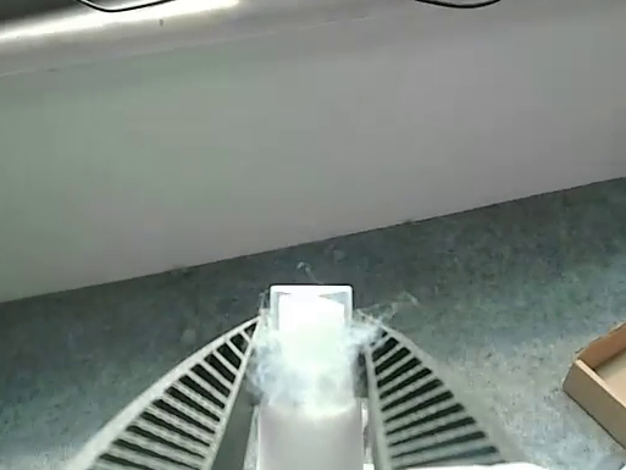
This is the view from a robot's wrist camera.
Find the depth of the spot at <23, 283>. Use a full sentence.
Seen from the camera, the spot at <23, 283> lies at a depth of 0.517 m.
Which is closest to the camera between the spot at <126, 288> and the spot at <219, 65>? Use a full sentence.
Between the spot at <126, 288> and the spot at <219, 65>, the one more in the foreground is the spot at <219, 65>.
depth from camera for the spot at <10, 453>
Use a full sentence.
Measured from the camera, the spot at <10, 453> is 0.431 m away.
depth of the spot at <256, 368>
Use a full sentence.
Judging by eye, the spot at <256, 368> is 0.119 m from the camera.
If I'm looking through this camera, how far away is the spot at <249, 127>? Use a full sentence.
The scene depth at the spot at <249, 127> is 0.460 m.
